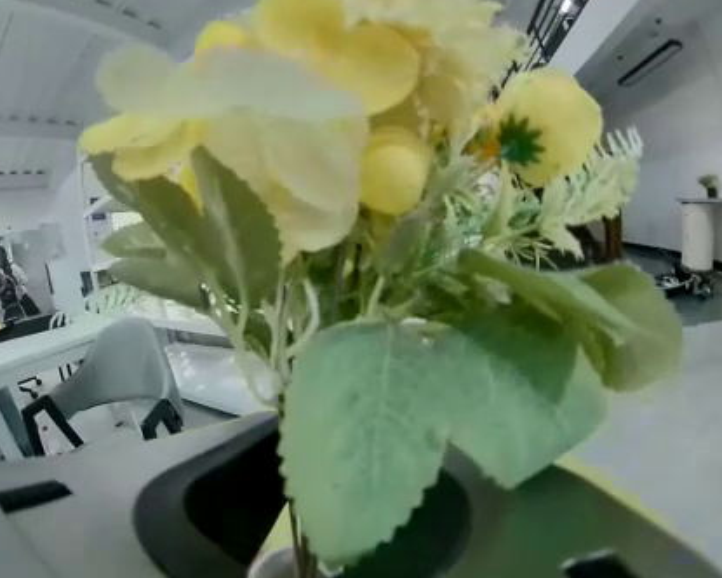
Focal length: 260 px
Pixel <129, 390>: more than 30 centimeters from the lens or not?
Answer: Yep.
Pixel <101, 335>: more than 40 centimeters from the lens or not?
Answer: Yep.
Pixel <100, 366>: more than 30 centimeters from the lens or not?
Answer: Yep.
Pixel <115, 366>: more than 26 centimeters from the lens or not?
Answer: Yep.
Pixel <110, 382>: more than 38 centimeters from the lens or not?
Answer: Yep.
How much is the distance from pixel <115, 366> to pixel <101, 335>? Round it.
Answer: Approximately 5 inches.
